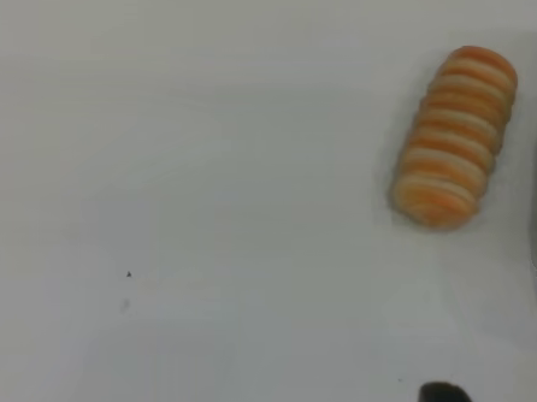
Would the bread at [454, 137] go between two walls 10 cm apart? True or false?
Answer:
true
